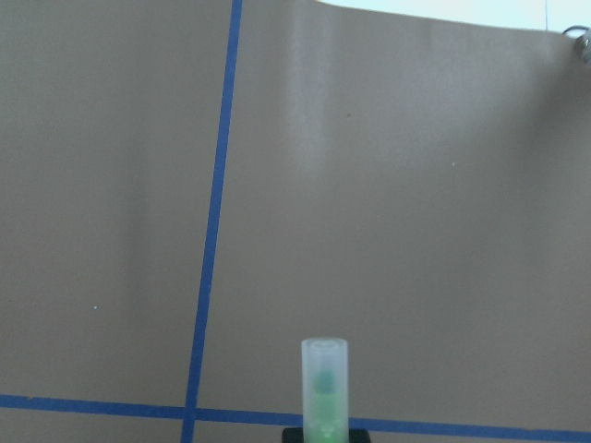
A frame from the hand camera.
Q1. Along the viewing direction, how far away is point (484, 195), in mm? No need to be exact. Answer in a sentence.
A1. The distance between the lens and point (484, 195) is 423 mm.

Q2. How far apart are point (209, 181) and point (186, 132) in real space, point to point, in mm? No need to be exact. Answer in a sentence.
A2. The straight-line distance between point (209, 181) and point (186, 132) is 52 mm.

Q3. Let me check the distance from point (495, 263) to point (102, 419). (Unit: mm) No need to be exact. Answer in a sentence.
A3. Point (102, 419) lies at a distance from point (495, 263) of about 383 mm.

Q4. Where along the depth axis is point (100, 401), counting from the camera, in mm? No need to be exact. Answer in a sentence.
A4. Looking through the camera, point (100, 401) is about 364 mm away.

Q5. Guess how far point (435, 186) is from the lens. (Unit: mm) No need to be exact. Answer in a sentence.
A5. Point (435, 186) has a depth from the camera of 420 mm.

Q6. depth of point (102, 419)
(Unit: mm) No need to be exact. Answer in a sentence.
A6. The estimated depth of point (102, 419) from the camera is 362 mm.

